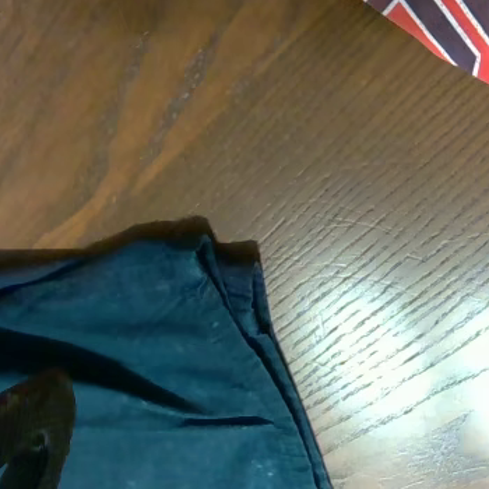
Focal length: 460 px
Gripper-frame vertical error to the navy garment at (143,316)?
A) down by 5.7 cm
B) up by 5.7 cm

A

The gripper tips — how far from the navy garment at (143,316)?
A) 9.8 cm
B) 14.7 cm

B

